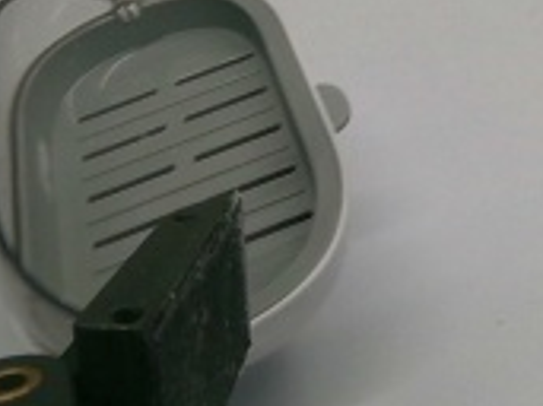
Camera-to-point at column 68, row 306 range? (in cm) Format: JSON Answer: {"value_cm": 17.8}
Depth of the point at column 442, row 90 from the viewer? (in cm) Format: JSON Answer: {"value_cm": 27.1}
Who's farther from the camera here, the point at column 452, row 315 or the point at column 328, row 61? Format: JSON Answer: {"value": "point at column 328, row 61"}
